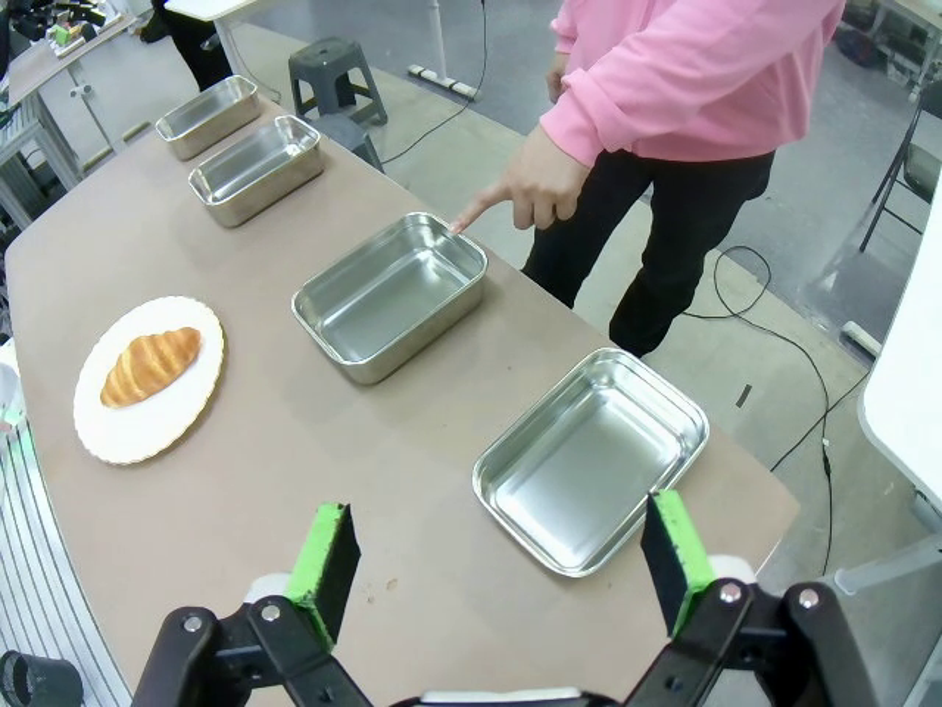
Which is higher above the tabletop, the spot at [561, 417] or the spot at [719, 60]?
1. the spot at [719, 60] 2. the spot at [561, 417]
1
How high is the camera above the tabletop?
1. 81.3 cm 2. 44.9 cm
2
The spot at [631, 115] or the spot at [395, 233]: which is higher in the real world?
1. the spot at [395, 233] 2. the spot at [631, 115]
2
